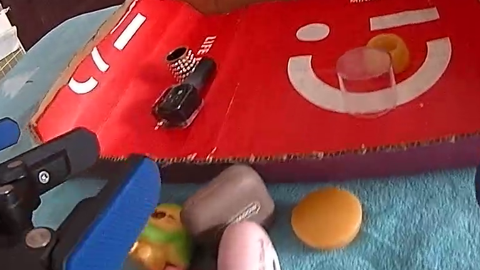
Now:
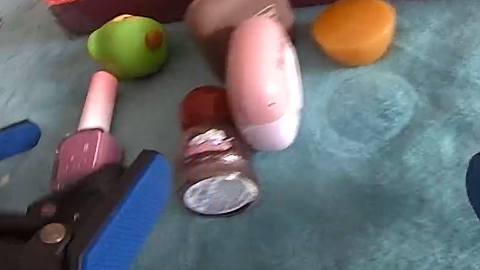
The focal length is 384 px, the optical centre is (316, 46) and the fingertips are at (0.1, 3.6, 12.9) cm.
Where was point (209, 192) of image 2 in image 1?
out of view
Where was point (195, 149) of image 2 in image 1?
out of view
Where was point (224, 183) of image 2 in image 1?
out of view
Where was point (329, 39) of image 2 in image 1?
[305, 232]
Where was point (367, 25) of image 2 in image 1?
[338, 223]
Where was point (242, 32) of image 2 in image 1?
[230, 238]
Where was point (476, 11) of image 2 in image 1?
[438, 193]
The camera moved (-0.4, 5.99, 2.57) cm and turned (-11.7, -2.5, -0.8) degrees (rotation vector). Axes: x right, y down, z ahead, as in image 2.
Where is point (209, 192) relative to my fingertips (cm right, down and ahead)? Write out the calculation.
In image 1: out of view, so can't triangulate
Estimated depth ≈ 12.6 cm
Right of the camera ≈ -3.8 cm
Down from the camera ≈ 5.2 cm
Offset = (right, down, depth) − fingertips = (-3.8, 5.2, 12.6) − (0.1, 3.6, 12.9) = (-3.9, 1.6, -0.3) cm
Between the fingers? maybe
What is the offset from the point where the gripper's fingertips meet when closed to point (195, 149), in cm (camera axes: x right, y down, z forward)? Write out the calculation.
In image 1: out of view, so can't triangulate
Estimated depth ≈ 12.9 cm
Right of the camera ≈ -4.3 cm
Down from the camera ≈ 3.6 cm
Offset = (right, down, depth) − fingertips = (-4.3, 3.6, 12.9) − (0.1, 3.6, 12.9) = (-4.4, 0.0, 0.0) cm
Between the fingers? maybe
